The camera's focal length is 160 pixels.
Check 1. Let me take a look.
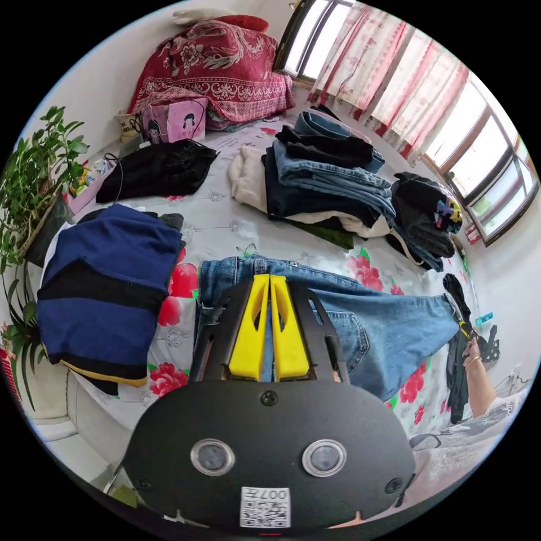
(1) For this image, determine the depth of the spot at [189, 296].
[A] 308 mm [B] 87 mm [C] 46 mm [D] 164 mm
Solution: A
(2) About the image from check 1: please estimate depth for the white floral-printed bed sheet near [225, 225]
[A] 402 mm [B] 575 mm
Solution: A
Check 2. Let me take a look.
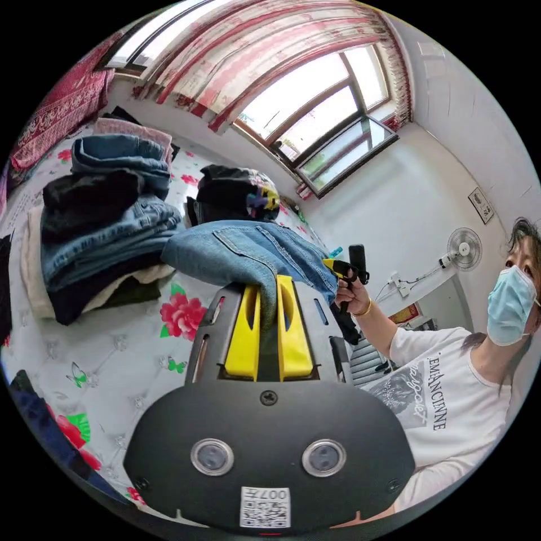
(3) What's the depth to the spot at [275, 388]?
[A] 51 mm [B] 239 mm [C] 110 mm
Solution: A
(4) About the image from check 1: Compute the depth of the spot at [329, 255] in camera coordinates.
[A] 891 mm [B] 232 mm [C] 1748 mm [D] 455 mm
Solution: D
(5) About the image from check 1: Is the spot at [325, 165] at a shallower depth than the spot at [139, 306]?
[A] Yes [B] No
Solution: B
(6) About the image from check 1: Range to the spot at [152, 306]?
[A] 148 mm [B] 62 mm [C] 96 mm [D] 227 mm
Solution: D
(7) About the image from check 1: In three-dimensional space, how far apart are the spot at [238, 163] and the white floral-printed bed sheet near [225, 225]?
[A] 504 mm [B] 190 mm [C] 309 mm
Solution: C
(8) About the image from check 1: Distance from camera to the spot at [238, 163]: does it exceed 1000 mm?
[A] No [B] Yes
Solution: A
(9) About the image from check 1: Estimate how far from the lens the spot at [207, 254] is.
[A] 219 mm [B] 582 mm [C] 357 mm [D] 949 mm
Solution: C
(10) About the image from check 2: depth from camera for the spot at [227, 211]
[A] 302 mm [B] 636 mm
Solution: B
